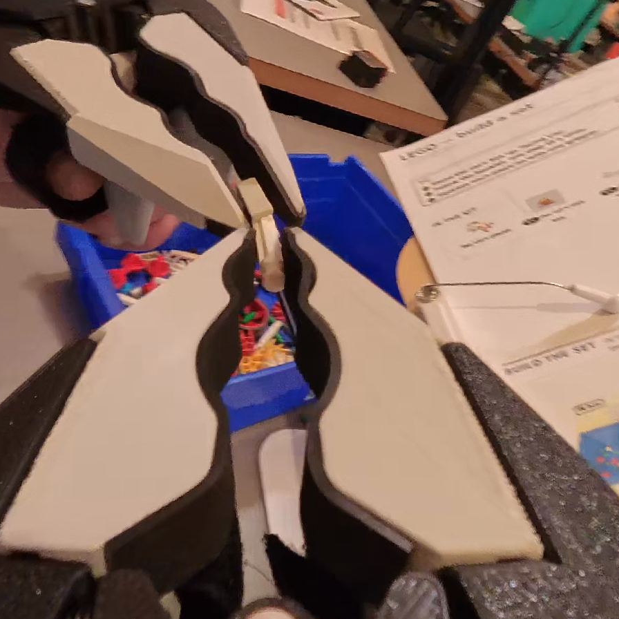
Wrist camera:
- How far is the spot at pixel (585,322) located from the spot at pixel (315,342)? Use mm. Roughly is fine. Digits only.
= 231
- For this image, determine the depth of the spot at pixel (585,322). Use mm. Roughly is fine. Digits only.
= 290
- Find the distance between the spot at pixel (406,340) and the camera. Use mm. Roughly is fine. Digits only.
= 96
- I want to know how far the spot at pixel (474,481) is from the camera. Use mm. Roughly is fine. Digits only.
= 73
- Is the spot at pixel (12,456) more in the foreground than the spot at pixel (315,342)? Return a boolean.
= true
